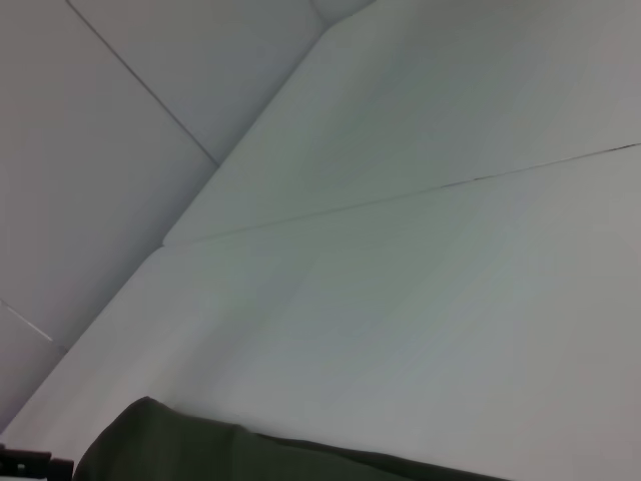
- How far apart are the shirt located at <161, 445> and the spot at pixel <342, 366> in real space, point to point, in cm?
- 16.8 cm
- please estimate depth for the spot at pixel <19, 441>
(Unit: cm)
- 73.2 cm
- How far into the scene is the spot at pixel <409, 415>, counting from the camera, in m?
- 0.365 m
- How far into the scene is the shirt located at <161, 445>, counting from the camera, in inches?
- 19.3 in
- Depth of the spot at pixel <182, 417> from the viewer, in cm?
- 50.7 cm
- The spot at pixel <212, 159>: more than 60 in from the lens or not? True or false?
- false
